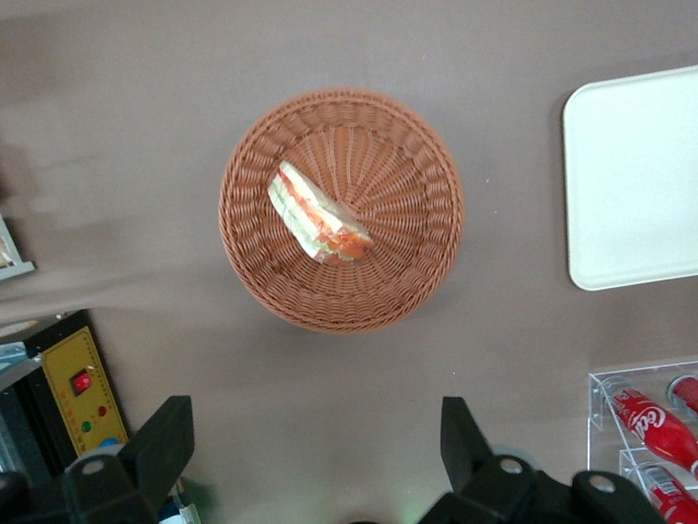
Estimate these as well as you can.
Operator: I'd like the distance from the camera to the tray seen at 638,176.
Robot: From where the picture was taken, the tray seen at 638,176 is about 541 millimetres away.
Operator: I'd like the distance from the camera to the sandwich seen at 320,213.
Robot: From where the picture was taken, the sandwich seen at 320,213 is about 448 millimetres away.
Operator: I'd like the distance from the camera to the basket seen at 409,278.
Robot: From where the picture was taken, the basket seen at 409,278 is about 549 millimetres away.
